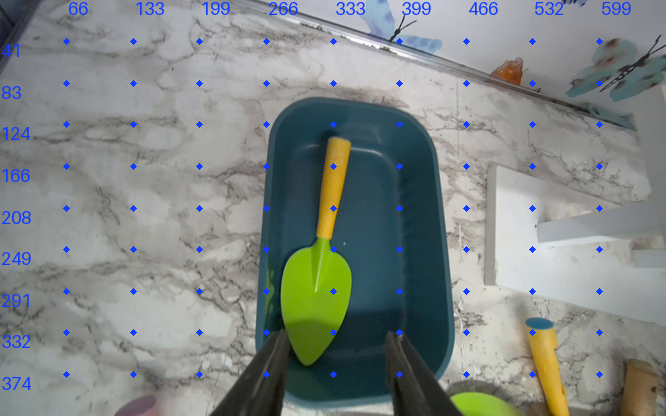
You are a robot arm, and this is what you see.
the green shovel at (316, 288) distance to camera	239 millimetres
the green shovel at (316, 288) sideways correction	Left 20 millimetres
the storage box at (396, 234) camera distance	276 millimetres
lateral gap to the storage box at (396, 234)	Right 72 millimetres
